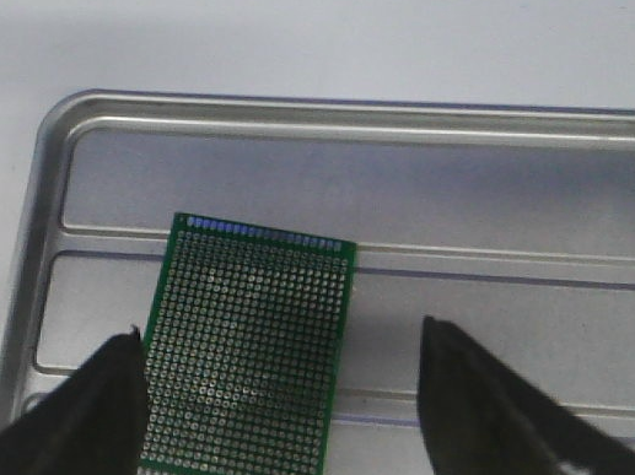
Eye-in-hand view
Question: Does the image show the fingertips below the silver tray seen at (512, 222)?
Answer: Yes

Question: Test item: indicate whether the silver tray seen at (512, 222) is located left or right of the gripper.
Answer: Right

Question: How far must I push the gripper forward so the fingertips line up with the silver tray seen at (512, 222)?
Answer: About 3.3 inches

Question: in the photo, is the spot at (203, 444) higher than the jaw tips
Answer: No

